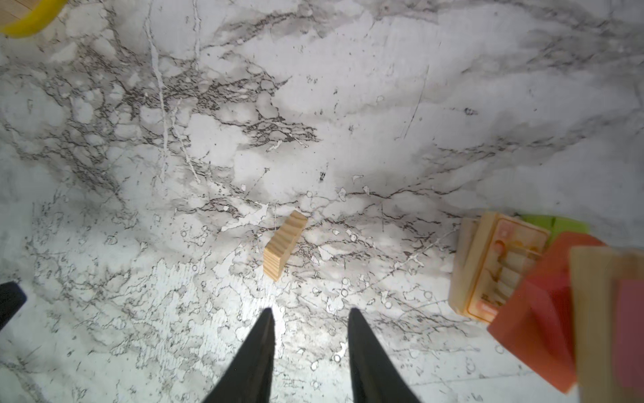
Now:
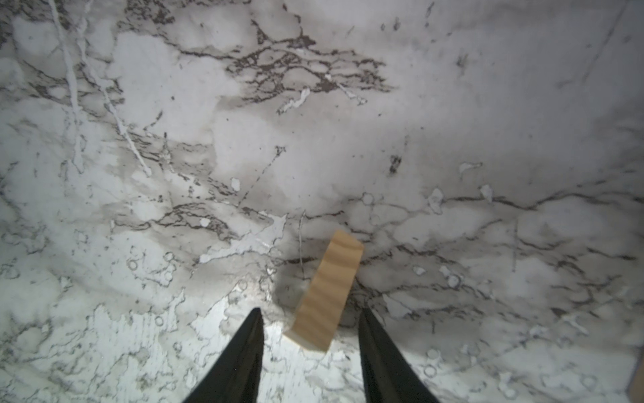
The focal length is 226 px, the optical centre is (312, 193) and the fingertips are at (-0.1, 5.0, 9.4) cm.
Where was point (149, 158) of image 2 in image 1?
[200, 174]
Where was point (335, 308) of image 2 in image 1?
[286, 243]
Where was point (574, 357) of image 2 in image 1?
[418, 280]
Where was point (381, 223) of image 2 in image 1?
[316, 207]
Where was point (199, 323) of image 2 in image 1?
[217, 268]
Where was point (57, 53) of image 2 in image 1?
[160, 122]
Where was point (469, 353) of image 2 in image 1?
[364, 280]
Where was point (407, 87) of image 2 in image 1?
[327, 139]
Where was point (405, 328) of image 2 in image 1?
[330, 266]
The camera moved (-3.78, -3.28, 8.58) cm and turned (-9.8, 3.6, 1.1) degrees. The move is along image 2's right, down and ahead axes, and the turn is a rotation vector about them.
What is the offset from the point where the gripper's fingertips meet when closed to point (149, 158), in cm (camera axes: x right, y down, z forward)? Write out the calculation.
In image 1: (200, 174)
Lens distortion: small
Corrected for the turn = (200, 174) rotated by (9.8, -3.6, -1.1) degrees = (177, 135)
Shift in x = 177 − 149 = 28 px
Pixels from centre = 177 − 312 = -135 px
Depth = (focal length × move right − pixels from centre × move ahead) / shift = (226 × (-3.78) − (-135) × 8.58) / 28 = (-854.28 − (-1158.3)) / 28 = 304.02 / 28 = 10.9 cm
Right of the camera = (x − centre x) × depth / focal length = (149 − 312) × 10.9 / 226 = -7.9 cm
Down from the camera = (y − centre y) × depth / focal length = (158 − 193) × 10.9 / 226 = -1.7 cm
From the fingertips = (right, down, depth) − fingertips = (-7.9, -1.7, 10.9) − (-0.1, 5.0, 9.4) = (-7.8, -6.7, 1.5) cm
Between the fingers? no
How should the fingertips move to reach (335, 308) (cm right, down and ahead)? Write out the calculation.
In image 1: (286, 243)
Lens distortion: small
Corrected for the turn = (286, 243) rotated by (9.8, -3.6, -1.1) degrees = (273, 204)
Shift in y = 204 − 308 = -104 px
Pixels from centre = 204 − 193 = 11 px
Depth = (focal length × move down − pixels from centre × move ahead) / shift = (226 × (-3.28) − 11 × 8.58) / (-104) = (-741.28 − 94.38) / (-104) = -835.66 / (-104) = 8.0 cm
Right of the camera ≈ 0.8 cm
Down from the camera ≈ 3.8 cm
From the fingertips = (right, down, depth) − fingertips = (0.8, 3.8, 8.0) − (-0.1, 5.0, 9.4) = (0.9, -1.2, -1.4) cm
Between the fingers? maybe
